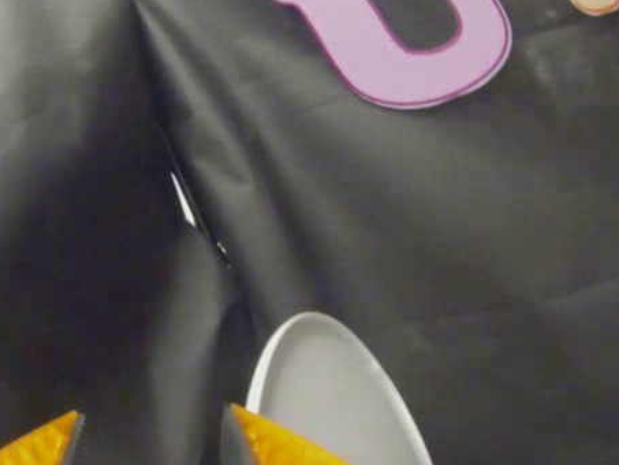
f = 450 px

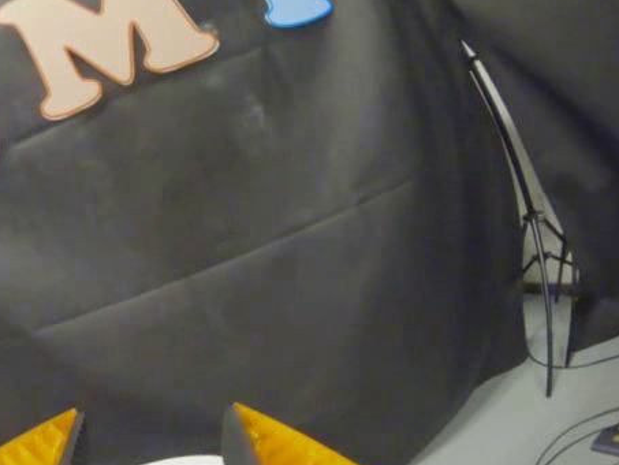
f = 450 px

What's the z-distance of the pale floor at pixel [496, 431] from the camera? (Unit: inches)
Approx. 39.3 in.
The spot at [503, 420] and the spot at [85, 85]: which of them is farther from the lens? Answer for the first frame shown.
The spot at [503, 420].
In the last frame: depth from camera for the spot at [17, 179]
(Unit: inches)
Approx. 25.8 in.
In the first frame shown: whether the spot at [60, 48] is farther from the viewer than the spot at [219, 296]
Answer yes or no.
No.
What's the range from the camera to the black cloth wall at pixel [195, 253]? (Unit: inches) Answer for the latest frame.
Approx. 29.2 in.
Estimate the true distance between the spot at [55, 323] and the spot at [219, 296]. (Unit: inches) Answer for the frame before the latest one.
Approx. 9.2 in.
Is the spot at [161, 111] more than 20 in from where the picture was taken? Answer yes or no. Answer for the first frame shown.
Yes.
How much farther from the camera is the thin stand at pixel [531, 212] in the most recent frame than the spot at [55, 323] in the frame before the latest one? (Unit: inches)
29.1 in.
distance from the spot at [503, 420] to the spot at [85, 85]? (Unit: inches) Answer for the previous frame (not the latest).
Approx. 30.4 in.
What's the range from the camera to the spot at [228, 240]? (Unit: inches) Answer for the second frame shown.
Approx. 29.8 in.
